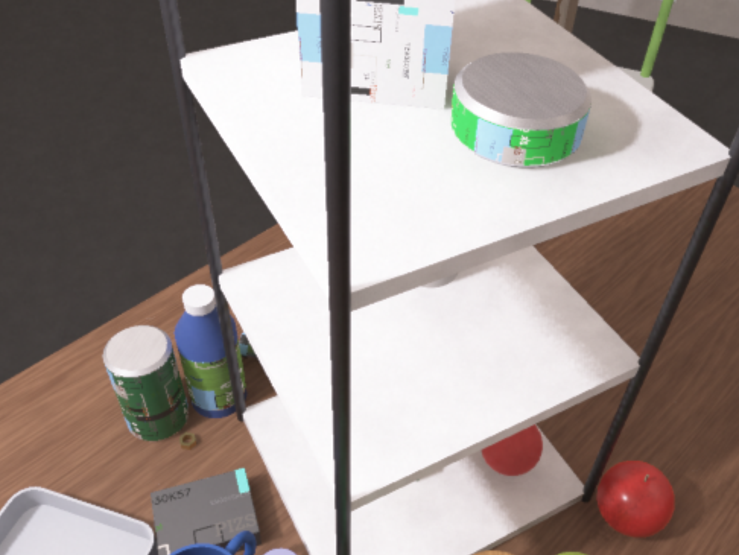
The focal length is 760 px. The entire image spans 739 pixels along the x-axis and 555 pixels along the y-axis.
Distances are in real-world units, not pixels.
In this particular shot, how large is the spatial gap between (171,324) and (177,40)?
49.0cm

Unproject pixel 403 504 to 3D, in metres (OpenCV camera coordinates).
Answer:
(0.035, 0.230, 0.770)

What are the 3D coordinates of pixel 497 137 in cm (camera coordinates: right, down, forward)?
(7.6, -8.3, 44.8)

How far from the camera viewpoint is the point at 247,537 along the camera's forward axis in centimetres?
67.8

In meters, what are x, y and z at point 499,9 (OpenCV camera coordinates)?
(0.105, -0.215, 0.611)

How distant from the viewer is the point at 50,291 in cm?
216.3

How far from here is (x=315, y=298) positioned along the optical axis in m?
0.676

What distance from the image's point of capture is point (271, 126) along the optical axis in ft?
1.599

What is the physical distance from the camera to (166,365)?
2.522 ft

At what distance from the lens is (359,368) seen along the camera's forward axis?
62.2cm

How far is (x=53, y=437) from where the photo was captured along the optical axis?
2.753 feet

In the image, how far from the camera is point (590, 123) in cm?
49.9

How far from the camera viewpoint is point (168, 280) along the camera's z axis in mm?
2200

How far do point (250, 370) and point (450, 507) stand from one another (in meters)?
0.290
